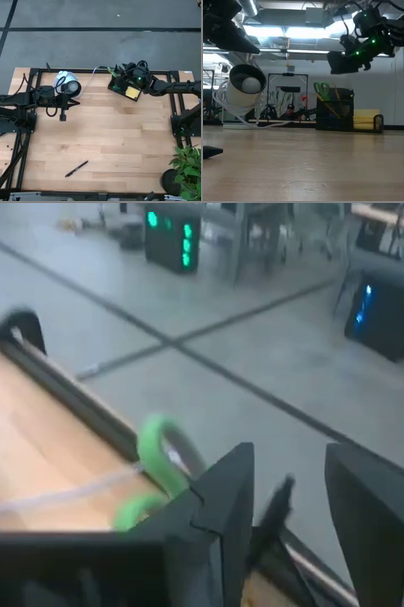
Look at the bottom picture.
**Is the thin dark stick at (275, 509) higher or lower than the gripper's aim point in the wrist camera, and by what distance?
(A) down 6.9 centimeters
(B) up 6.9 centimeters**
A

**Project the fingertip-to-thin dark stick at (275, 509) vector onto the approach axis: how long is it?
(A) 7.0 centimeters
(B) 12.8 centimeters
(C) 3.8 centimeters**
A

